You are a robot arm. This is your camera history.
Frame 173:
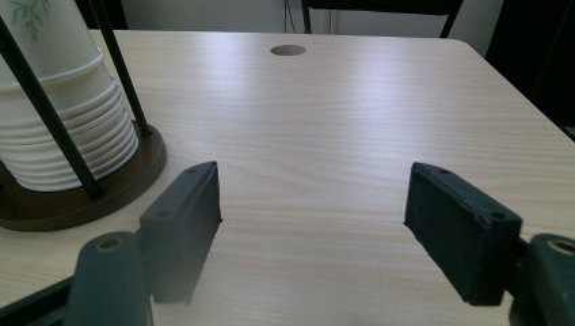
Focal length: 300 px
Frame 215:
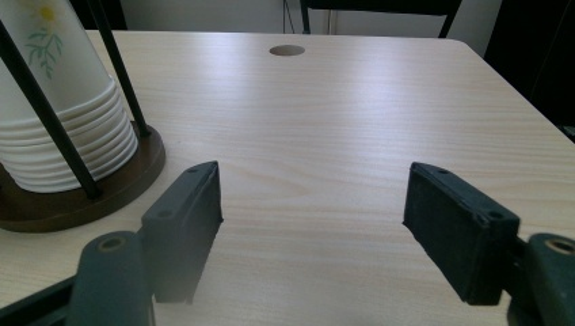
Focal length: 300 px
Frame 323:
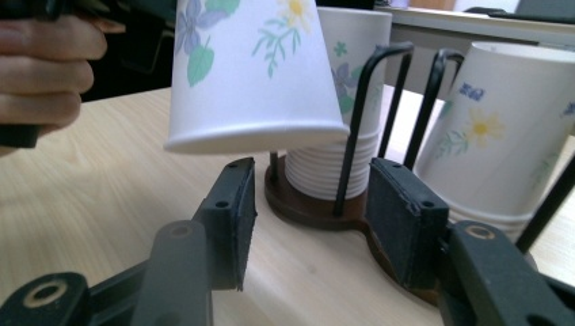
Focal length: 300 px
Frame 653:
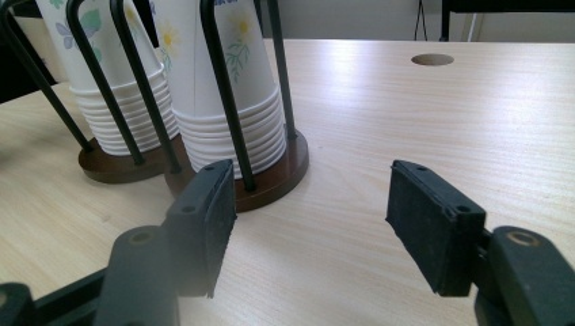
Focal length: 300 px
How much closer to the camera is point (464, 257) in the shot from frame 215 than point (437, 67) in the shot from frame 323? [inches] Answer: 3.2 inches
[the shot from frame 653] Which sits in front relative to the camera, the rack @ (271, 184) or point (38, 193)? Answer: The rack @ (271, 184)
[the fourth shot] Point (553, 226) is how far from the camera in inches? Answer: 6.0 inches
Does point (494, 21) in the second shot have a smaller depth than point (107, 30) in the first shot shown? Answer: No
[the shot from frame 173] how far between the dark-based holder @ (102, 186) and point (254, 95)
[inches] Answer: 6.4 inches
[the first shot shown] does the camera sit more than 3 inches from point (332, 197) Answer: Yes
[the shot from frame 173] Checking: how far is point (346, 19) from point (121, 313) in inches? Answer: 60.2 inches
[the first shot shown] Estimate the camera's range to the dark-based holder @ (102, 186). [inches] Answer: 6.8 inches
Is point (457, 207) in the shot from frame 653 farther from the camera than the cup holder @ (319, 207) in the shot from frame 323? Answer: No
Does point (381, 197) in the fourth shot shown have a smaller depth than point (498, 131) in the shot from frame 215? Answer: Yes
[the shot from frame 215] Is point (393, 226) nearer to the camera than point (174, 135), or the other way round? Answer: Point (393, 226)
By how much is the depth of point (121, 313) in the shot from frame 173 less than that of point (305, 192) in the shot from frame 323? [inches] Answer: 7.4 inches
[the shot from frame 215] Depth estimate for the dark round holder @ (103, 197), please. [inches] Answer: 6.6 inches
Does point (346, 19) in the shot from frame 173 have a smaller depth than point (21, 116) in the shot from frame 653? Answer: No
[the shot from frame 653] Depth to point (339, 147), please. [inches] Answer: 9.2 inches
